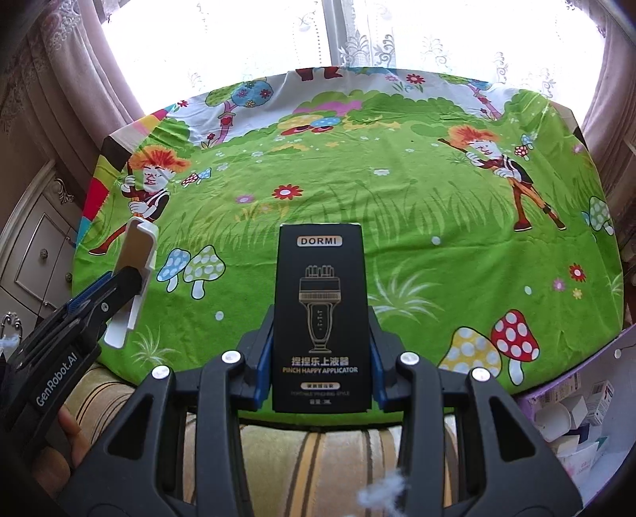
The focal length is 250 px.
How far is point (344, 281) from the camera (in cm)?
9.9
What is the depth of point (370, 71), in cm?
46.4
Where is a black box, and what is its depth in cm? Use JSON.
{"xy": [321, 360], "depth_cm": 8.4}
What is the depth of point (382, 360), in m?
0.075
